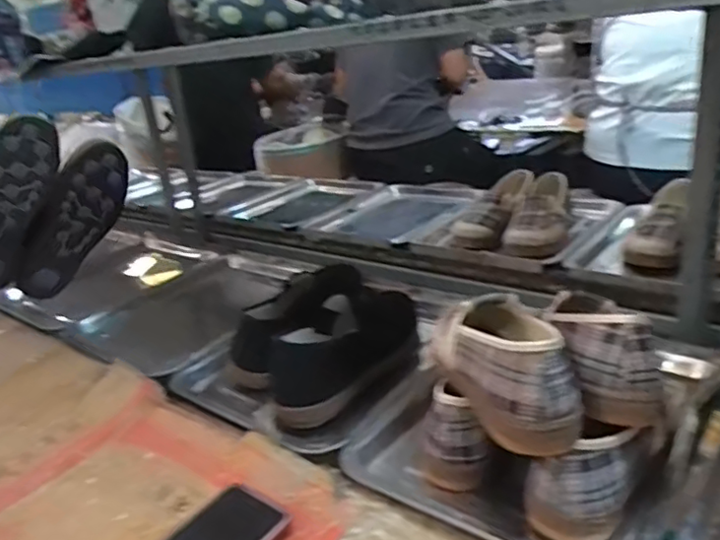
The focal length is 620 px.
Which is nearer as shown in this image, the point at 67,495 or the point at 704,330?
the point at 67,495

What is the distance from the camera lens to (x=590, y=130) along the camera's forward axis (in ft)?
5.770

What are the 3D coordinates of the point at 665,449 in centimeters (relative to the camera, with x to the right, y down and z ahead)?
(25.8, 15.2, 54.5)

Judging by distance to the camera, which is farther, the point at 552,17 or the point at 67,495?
the point at 67,495

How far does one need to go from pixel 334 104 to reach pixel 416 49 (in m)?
0.660

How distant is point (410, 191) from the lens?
1.533 metres

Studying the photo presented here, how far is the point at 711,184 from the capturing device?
0.687 meters

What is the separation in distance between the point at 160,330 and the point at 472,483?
67.9 centimetres

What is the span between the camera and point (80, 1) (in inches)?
58.32

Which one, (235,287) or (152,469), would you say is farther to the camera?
(235,287)

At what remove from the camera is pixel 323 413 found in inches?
25.45

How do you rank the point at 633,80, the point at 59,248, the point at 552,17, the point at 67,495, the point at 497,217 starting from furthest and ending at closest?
1. the point at 633,80
2. the point at 497,217
3. the point at 59,248
4. the point at 67,495
5. the point at 552,17

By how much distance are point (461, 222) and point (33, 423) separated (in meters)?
0.758

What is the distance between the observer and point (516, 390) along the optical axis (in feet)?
1.465

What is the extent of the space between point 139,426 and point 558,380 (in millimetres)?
454

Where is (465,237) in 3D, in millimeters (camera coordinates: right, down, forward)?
(186, -57, 1115)

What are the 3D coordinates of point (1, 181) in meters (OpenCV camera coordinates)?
(-0.465, -0.115, 0.769)

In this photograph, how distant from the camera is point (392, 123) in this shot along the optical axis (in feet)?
6.800

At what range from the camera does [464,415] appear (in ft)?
1.764

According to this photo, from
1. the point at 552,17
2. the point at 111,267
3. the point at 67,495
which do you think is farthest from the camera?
the point at 111,267

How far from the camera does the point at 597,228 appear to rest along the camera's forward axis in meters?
1.139

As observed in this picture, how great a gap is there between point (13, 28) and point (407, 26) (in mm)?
1296

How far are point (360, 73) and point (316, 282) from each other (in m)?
1.411
